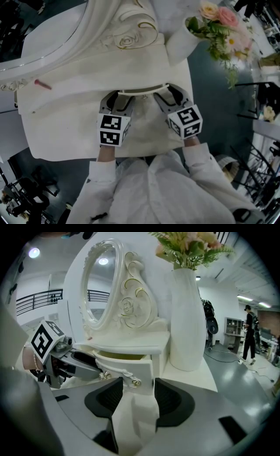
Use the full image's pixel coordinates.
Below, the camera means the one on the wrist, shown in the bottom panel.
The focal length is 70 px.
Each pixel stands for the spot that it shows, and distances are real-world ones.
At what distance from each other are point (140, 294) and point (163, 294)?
0.246 feet

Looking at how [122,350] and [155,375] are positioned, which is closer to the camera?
[122,350]

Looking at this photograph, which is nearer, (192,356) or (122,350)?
(122,350)

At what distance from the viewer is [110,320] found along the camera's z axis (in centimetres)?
28.2

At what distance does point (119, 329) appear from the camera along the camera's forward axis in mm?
276

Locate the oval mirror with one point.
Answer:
[102, 289]

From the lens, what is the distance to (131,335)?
221 mm

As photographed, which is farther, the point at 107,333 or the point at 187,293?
the point at 107,333

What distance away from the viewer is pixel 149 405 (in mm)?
87

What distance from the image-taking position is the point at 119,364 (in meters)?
0.093

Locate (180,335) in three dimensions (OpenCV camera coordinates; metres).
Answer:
(0.098, -0.022, 0.139)

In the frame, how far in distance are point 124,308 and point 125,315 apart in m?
0.024

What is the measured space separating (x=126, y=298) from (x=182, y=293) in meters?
0.170

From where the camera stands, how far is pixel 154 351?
87 mm

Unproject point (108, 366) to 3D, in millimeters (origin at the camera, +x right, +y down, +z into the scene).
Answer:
(-53, 37, 106)

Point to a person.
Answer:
[250, 335]

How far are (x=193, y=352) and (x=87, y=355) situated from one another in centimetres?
29.1

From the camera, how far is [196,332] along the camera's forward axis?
0.112 metres

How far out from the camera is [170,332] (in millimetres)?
178
